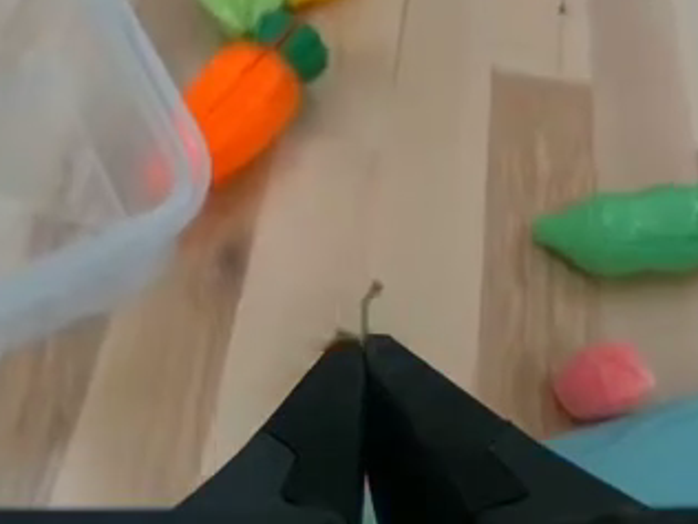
Query: More than 10 cm between the camera and the surface at column 407, row 434? Reply YES or NO.
Result: NO
Query: Find the distance between the surface at column 138, row 368 and the camera.
Result: around 24 cm
Query: What's the distance to the surface at column 696, row 352 from the camera position?
Result: around 27 cm
Query: How much more distant than the surface at column 586, row 478 is the surface at column 506, row 23?
Result: around 28 cm
Query: Camera distance of the surface at column 1, row 306?
Result: around 18 cm
